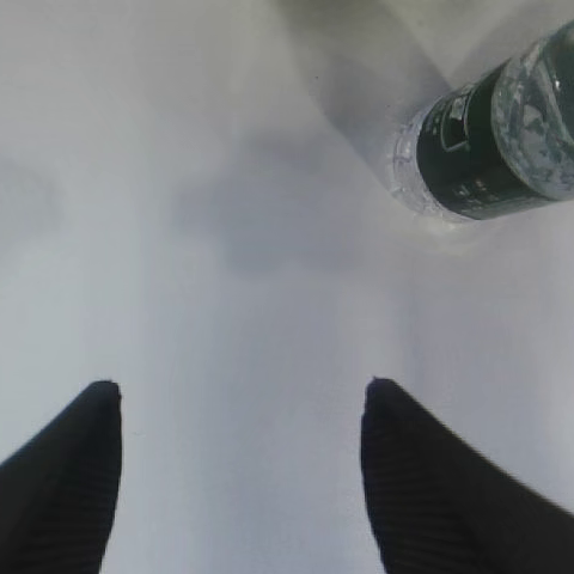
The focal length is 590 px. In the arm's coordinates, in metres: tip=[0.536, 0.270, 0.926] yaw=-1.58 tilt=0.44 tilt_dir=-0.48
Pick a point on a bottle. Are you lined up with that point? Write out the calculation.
Bottle: at (520, 140)
Going straight down, the gripper lands at: (171, 348)
Offset right in the image: about 0.101 m
Offset up in the image: about 0.075 m
Image right, in the arm's axes = (cos(yaw), sin(yaw)) = (cos(-1.58), sin(-1.58)) = (-0.009, -1.000)
Image up, in the arm's axes = (-sin(yaw), cos(yaw)) = (1.000, -0.009)
Move = offset right * image right + offset up * image up = 0.101 * (-0.009, -1.000) + 0.075 * (1.000, -0.009) = (0.074, -0.102) m
Goal = tip + move = (0.536, 0.270) + (0.074, -0.102) = (0.610, 0.168) m
Length of the move = sqrt(0.074^2 + (-0.102)^2) = 0.126 m
Lined up (within 0.02 m)? 0.126 >= 0.02, so no
